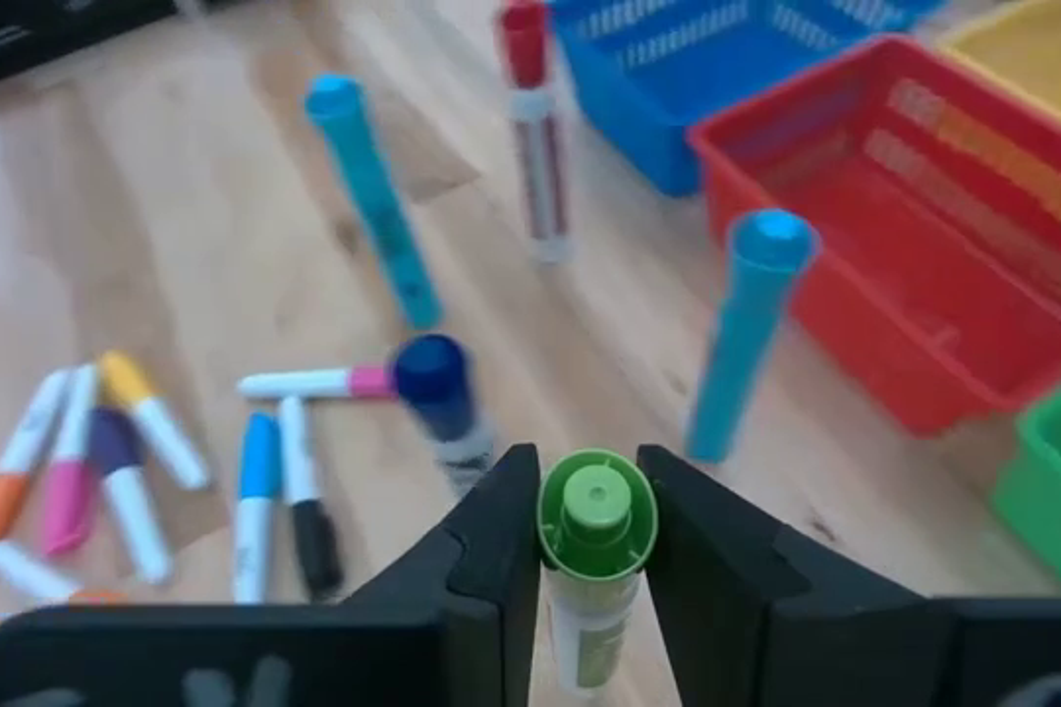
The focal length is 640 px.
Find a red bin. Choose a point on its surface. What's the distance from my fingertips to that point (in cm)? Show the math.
Where the fingertips would meet: at (588, 464), depth ≈ 10.9 cm
Red bin: at (918, 256), depth ≈ 27.8 cm
Ahead = object depth - fingertip depth = 27.8 - 10.9 = 16.9 cm
Right of the fingertips ≈ 16.2 cm
Down from the fingertips ≈ -6.3 cm
Straight-line distance = √(ahead² + right² + down²) = √(16.9² + 16.2² + (-6.3)²) = 24.2 cm
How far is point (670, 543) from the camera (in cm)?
8.6
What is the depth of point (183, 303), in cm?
31.3
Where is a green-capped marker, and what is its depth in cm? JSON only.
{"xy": [596, 515], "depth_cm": 8.3}
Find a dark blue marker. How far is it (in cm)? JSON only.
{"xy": [441, 401], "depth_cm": 13.6}
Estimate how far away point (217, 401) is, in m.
0.280
